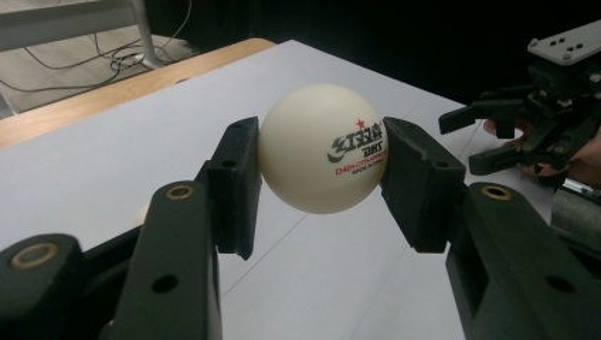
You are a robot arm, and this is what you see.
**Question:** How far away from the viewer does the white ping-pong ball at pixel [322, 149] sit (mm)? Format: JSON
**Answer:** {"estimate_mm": 95}

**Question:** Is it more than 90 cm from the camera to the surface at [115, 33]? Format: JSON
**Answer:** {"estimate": true}

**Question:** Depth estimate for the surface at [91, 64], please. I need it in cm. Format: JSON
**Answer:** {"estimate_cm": 188.5}

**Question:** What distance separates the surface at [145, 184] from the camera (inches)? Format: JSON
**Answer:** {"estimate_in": 12.1}

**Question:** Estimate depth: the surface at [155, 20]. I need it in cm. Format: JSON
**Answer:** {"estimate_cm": 186.9}

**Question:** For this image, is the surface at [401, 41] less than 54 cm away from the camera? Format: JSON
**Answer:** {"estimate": false}

